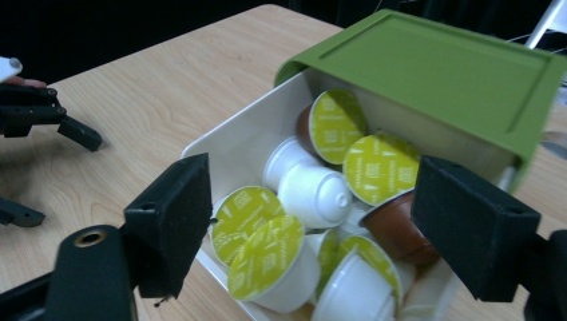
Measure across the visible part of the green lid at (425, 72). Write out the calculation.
Real span ≈ 14.0 cm
Endpoints: (332, 36), (545, 119)
Span in the image = √((545 − 332)² + (119 − 36)²) = 229 px
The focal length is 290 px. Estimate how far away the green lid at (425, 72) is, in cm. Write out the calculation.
Distance from the camera = focal length × real span ÷ span in the image = 290 × 14.0 ÷ 229 = 17.7 cm
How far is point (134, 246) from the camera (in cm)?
6.5
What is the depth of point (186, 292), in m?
0.21
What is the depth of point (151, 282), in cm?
6.7
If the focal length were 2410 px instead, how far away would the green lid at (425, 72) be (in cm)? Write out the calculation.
Distance from the camera = focal length × real span ÷ span in the image = 2410 × 14.0 ÷ 229 = 147.3 cm
